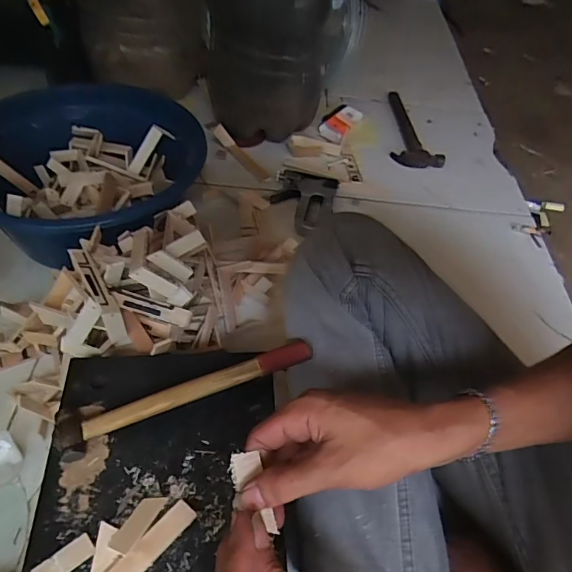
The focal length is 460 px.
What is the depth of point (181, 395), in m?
0.414
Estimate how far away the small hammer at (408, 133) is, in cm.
104.6
